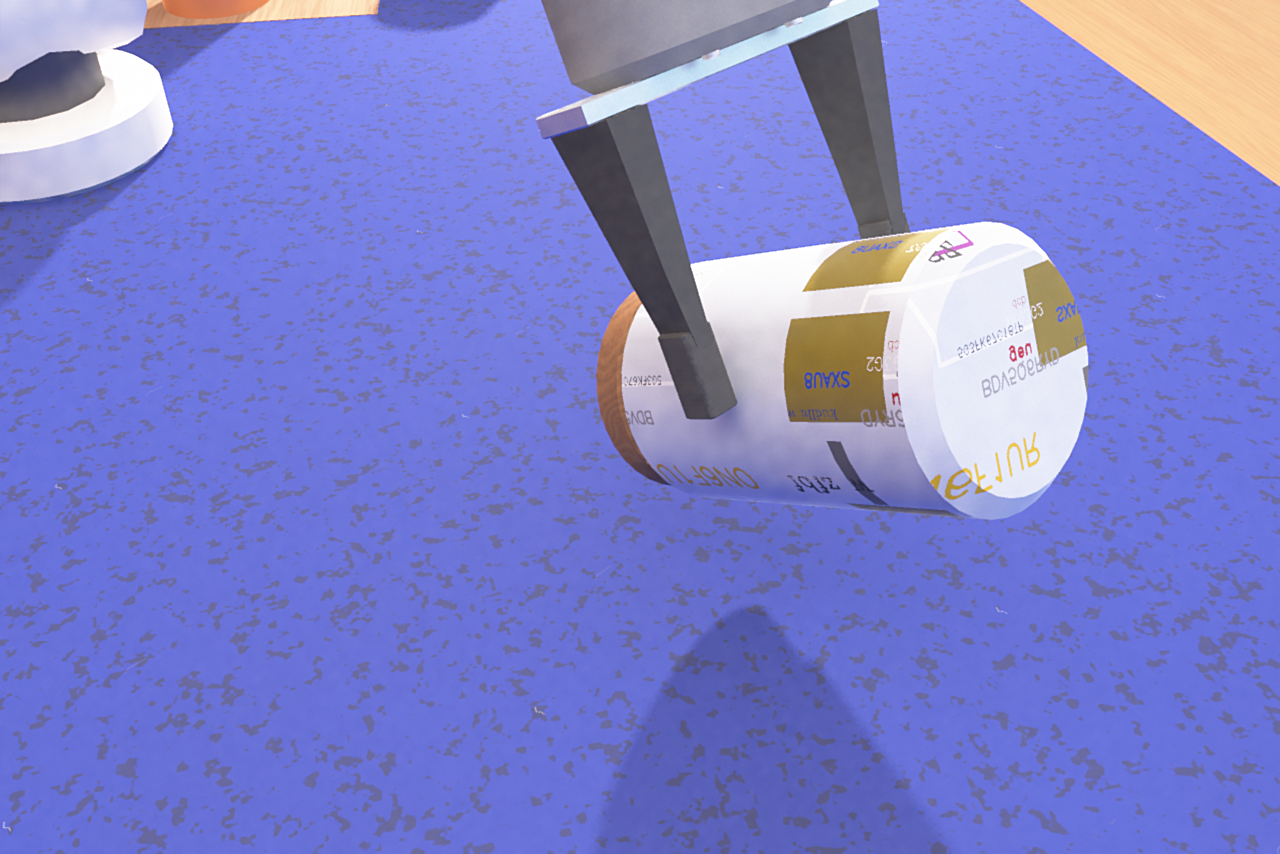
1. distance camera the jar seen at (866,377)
about 327 millimeters
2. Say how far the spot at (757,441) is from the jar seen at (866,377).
about 49 millimeters
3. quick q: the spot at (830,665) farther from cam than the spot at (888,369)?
yep
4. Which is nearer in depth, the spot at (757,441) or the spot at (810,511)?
the spot at (757,441)
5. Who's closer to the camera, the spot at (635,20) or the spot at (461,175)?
the spot at (635,20)
